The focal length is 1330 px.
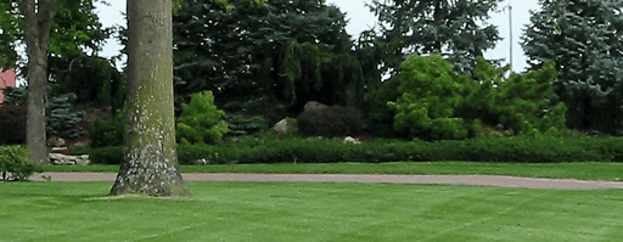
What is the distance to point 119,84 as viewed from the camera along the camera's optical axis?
47057mm

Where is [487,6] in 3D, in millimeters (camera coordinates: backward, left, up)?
(-47874, -6313, 4111)

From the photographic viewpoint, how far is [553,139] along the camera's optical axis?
124ft

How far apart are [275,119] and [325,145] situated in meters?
9.65

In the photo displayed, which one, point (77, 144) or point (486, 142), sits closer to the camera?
point (486, 142)

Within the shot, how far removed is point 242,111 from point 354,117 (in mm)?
5221

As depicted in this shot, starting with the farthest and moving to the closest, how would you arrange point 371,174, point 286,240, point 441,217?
point 371,174
point 441,217
point 286,240

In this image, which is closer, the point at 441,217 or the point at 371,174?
the point at 441,217

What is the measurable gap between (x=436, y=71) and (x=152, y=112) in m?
22.6

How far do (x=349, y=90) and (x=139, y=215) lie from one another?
2795 cm

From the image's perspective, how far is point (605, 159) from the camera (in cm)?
3661

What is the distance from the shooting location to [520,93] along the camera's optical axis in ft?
139

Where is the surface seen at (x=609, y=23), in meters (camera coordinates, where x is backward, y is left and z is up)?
(-46.97, -10.45, 3.42)

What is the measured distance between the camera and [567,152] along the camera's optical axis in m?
36.1

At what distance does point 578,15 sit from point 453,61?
4.82 metres

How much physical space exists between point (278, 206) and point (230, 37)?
29.0m

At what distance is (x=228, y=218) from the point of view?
1712 centimetres

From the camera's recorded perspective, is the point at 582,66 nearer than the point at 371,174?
No

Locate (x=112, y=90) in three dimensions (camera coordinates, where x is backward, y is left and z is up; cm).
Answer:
(-4715, 709, 108)

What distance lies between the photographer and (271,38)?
46632mm

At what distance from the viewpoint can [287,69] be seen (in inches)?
1772

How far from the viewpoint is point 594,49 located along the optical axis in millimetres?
46687

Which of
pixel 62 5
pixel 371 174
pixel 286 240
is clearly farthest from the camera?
pixel 62 5
